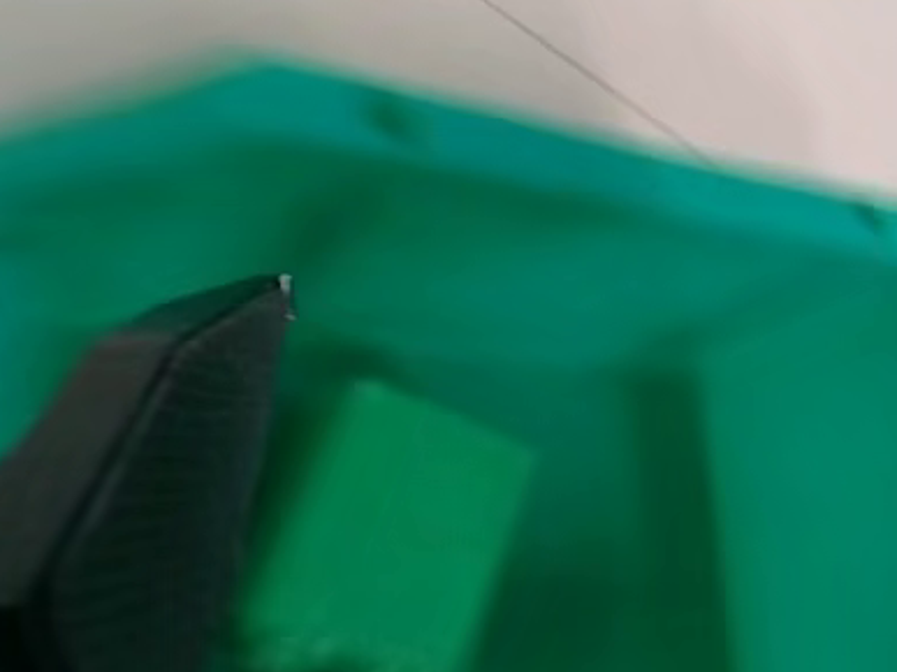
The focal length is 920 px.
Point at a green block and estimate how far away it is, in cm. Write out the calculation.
Pixel: (381, 564)
Edge pixels: (273, 512), (495, 586)
Span in pixels = √((495 - 273)² + (586 - 512)²) = 234 px
Physical span ≈ 4.2 cm
Distance = focal length × physical span / span in pixels = 920 × 4.2 / 234 = 16.5 cm
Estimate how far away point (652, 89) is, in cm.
27.1
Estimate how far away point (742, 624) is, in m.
0.208
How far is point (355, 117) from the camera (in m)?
0.115
